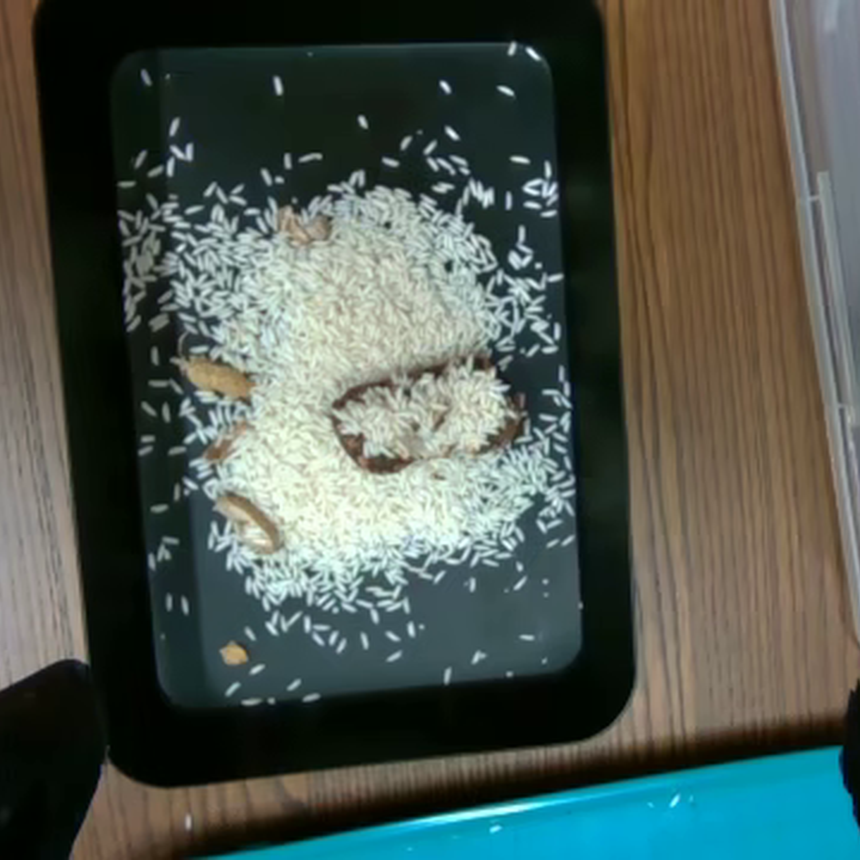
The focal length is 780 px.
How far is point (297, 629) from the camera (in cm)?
30.0
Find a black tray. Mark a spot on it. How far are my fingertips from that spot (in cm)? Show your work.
Where the fingertips would meet: pixel (471, 708), depth: about 9.5 cm
Black tray: pixel (144, 63), depth: about 28.3 cm
Forward = object depth - fingertip depth = 28.3 - 9.5 = 18.8 cm
Right of the fingertips: about -12.2 cm
Down from the fingertips: about -17.0 cm
Distance = sqrt(forward^2 + right^2 + down^2) = sqrt(18.8^2 + (-12.2)^2 + (-17.0)^2) = 28.1 cm
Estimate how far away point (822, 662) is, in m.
0.330
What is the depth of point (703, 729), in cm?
32.4
